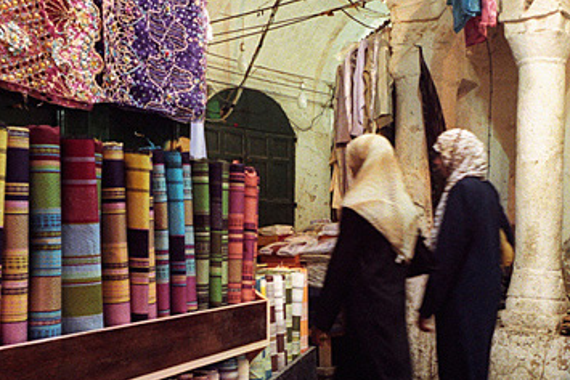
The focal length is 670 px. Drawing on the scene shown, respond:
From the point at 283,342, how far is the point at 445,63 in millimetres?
4321

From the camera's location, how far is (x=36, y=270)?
4.87ft

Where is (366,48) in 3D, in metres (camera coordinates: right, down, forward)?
(0.95, -1.60, 7.78)

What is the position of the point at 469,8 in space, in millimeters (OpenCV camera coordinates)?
(1392, -1356, 5076)

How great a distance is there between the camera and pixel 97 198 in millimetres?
1601

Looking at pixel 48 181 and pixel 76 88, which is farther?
pixel 76 88

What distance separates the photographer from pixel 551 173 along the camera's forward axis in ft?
17.1

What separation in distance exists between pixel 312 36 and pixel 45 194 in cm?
1175

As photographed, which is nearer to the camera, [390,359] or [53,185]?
[53,185]

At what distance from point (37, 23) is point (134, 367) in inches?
36.6

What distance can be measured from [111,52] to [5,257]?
869 millimetres

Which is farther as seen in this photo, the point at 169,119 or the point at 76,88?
the point at 169,119

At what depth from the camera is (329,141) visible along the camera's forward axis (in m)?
13.6

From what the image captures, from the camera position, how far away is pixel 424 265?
3.70 meters

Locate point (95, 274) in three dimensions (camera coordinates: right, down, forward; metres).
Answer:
(-0.44, 0.20, 1.60)

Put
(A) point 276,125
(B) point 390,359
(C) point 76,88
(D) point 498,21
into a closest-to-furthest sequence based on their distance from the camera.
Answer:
(C) point 76,88, (B) point 390,359, (D) point 498,21, (A) point 276,125

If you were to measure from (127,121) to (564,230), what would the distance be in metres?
4.75

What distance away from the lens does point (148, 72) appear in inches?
87.8

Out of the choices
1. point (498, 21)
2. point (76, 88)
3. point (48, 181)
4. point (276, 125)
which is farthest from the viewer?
point (276, 125)

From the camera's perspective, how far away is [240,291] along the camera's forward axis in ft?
7.24

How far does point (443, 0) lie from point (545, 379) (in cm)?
343

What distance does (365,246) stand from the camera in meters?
3.43

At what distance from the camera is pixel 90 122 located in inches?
85.9
